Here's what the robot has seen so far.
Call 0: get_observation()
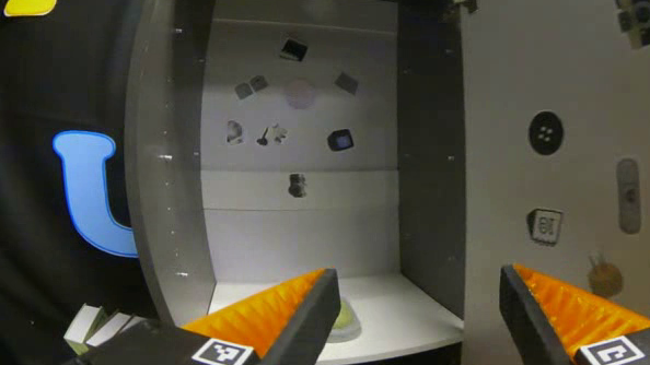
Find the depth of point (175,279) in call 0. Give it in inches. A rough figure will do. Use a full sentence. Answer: The estimated depth of point (175,279) in call 0 from the camera is 15 inches.
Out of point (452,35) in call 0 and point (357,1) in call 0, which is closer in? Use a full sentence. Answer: Weighing point (452,35) in call 0 against point (357,1) in call 0 for camera distance, the nearer is point (452,35) in call 0.
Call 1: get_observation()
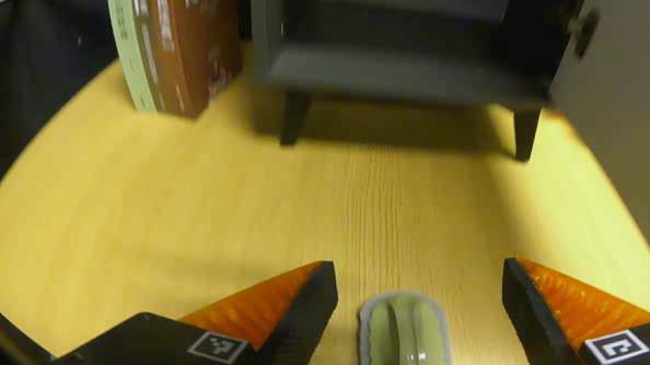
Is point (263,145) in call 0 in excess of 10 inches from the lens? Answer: yes
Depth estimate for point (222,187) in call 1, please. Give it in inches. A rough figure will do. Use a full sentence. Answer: Point (222,187) in call 1 appears at a camera distance of 16 inches.
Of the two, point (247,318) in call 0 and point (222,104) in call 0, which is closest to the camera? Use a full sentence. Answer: Comparing point (247,318) in call 0 with point (222,104) in call 0, the nearer to the camera is point (247,318) in call 0.
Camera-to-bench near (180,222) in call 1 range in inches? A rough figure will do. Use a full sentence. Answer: The distance between the lens and the bench near (180,222) in call 1 is 15 inches.
